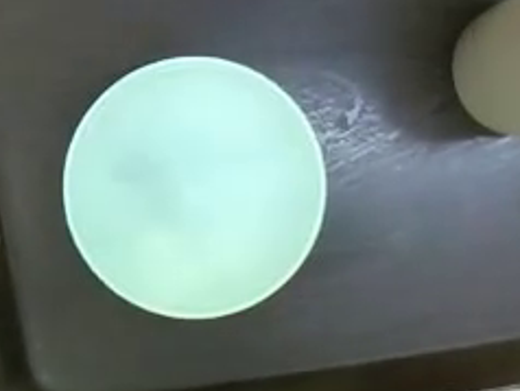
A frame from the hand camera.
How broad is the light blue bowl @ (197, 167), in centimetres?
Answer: Best guess: 11.4 cm.
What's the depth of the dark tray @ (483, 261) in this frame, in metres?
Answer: 0.393 m or so.
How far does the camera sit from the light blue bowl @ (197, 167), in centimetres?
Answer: Close to 37.6 cm.
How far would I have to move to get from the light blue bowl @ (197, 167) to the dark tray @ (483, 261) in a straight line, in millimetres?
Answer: My estimate is 159 mm.
